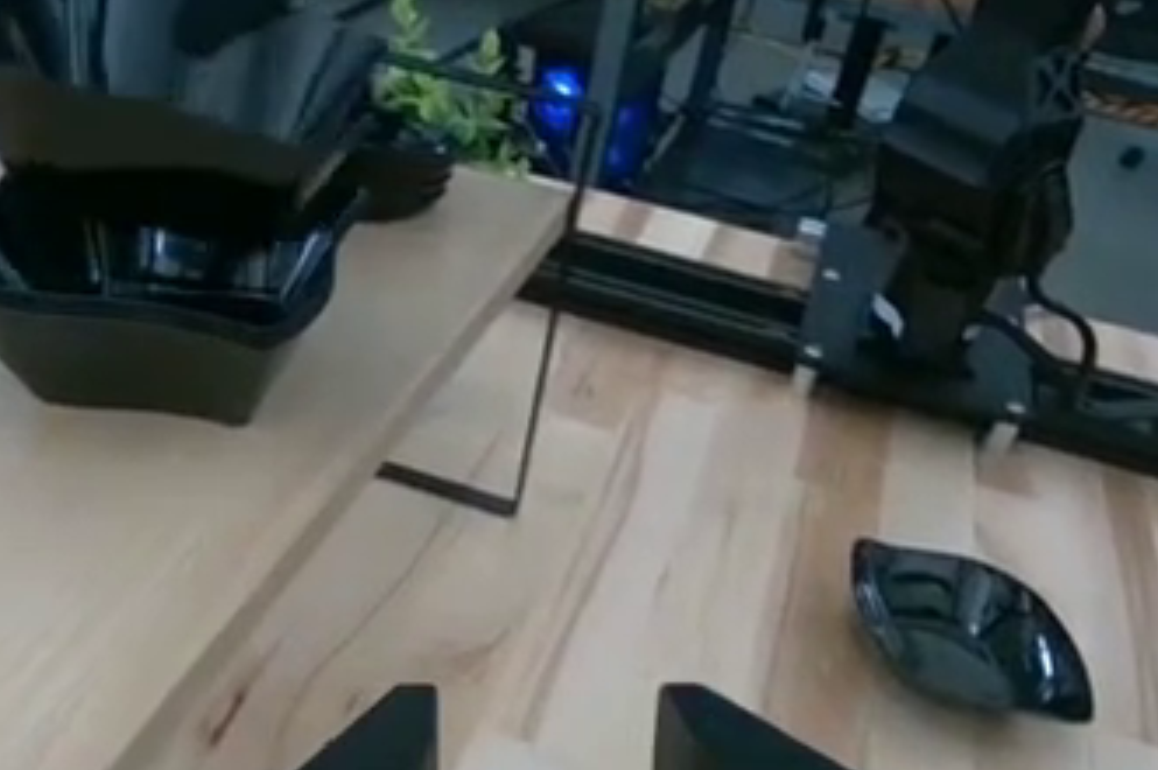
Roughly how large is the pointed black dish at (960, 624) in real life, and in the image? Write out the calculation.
Actual size ≈ 8.2 cm
Edge pixels: (859, 612), (1079, 654)
Apparent size = √((1079 − 859)² + (654 − 612)²) = 224 px
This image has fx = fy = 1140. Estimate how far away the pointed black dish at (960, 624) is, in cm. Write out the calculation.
Depth = focal length × actual size ÷ apparent size = 1140 × 8.2 ÷ 224 = 41.7 cm
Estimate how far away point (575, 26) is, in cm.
240.7
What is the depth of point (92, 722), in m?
0.202
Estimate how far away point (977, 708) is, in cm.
44.3
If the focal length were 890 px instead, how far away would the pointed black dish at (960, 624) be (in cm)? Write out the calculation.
Depth = focal length × actual size ÷ apparent size = 890 × 8.2 ÷ 224 = 32.6 cm
